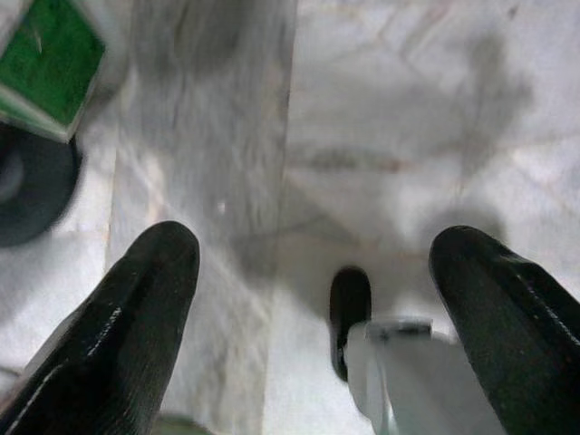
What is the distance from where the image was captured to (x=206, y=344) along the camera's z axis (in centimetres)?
67.0

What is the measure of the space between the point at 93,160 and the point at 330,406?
2.066ft

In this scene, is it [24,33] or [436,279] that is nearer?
[436,279]

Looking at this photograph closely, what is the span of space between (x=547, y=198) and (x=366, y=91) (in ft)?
1.25

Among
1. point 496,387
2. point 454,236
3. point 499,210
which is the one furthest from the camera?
point 499,210

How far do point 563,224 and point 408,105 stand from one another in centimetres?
34.7

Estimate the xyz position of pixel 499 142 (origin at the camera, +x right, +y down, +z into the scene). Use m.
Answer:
(0.377, -0.135, 0.672)

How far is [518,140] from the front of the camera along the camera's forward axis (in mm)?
671

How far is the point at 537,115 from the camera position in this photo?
0.67 meters

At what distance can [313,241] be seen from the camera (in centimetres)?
67.0

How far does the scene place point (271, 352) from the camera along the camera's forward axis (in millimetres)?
661

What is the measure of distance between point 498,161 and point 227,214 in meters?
0.51

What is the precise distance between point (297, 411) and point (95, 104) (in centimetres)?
68.6

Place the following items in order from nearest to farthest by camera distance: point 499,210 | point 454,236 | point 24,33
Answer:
point 454,236 → point 24,33 → point 499,210

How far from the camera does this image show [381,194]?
0.67m

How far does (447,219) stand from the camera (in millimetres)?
665

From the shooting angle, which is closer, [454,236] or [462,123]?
[454,236]

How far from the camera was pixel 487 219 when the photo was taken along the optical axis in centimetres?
66.2

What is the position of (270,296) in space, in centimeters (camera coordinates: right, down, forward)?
(-4.0, 14.4, 66.7)

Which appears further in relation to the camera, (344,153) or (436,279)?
(344,153)

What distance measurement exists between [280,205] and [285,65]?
265 millimetres

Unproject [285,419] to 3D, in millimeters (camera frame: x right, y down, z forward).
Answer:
(-12, 358, 653)

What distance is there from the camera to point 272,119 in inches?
27.22
